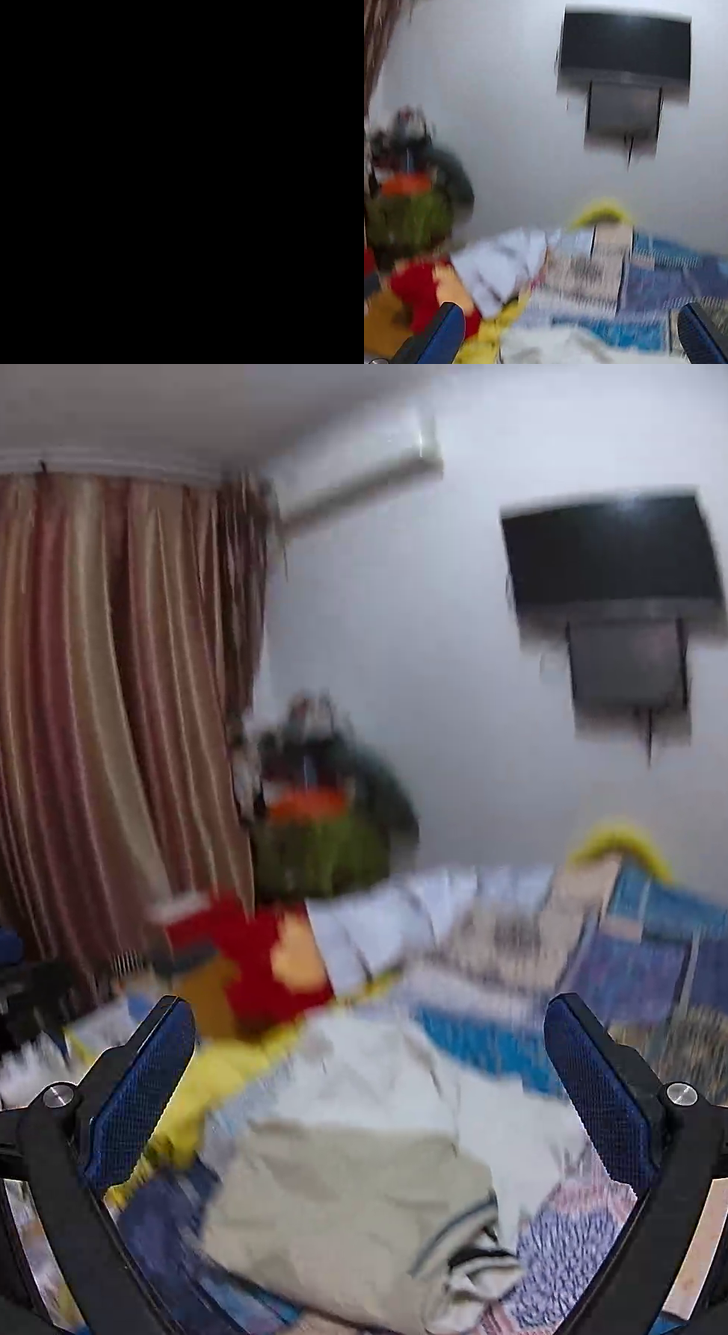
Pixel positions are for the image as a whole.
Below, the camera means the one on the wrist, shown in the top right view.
1. Looking at this photo, what's the depth of the spot at pixel (535, 10)? Use m. Leave out the unit.
1.66
2. What distance is there between the spot at pixel (453, 39) and the red plush toy at (417, 287)? Use m. Leave out the unit.
1.74
3. Which of the red plush toy at (417, 287) and the spot at pixel (546, 175) is the camera farther from?
spot at pixel (546, 175)
4. Does the patchwork bedspread at (704, 287) sit beyond the 0.31 m mark from the camera? Reply YES or NO.
YES
5. How far away does the spot at pixel (657, 7) sit from the point where this was shot? Use m. Leave out the unit.
1.49
6. Work out how far the patchwork bedspread at (704, 287) is from the dark television at (625, 46). Use m. Leave out the unit.
1.35
